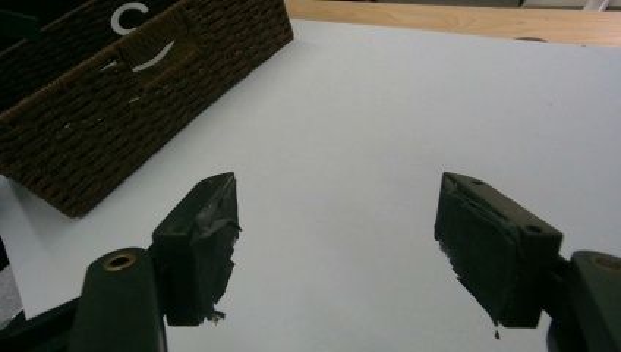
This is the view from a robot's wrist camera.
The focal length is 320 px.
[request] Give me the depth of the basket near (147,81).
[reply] about 34.6 centimetres
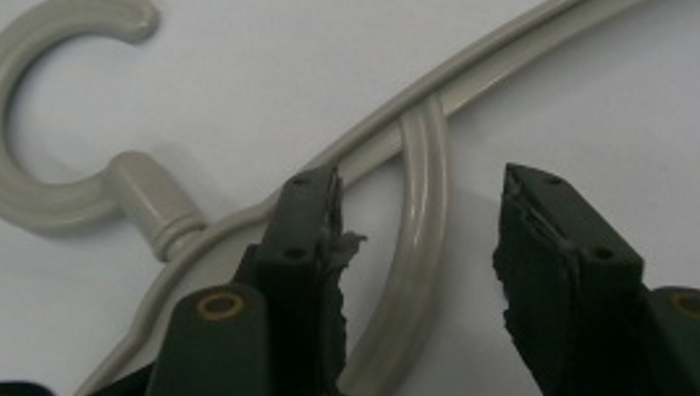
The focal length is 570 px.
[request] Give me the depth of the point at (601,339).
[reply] about 7.1 centimetres
